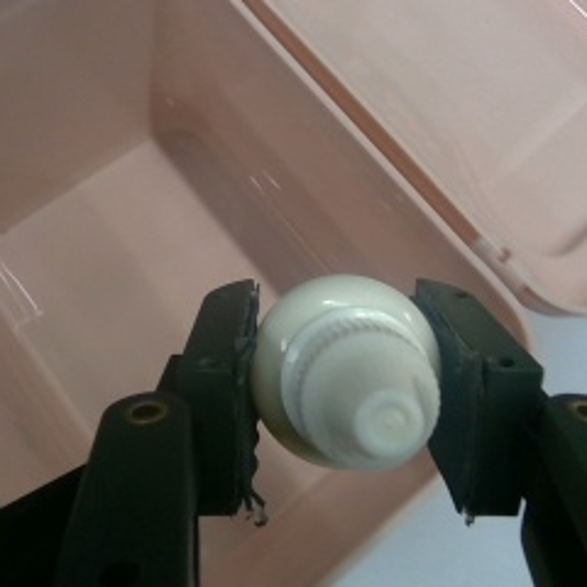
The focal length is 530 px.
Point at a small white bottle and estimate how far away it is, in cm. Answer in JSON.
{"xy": [346, 350], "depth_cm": 7.8}
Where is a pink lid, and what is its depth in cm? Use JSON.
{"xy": [566, 116], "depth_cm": 23.2}
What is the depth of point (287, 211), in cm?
28.2
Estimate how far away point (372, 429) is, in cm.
7.3
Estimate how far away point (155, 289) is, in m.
0.282
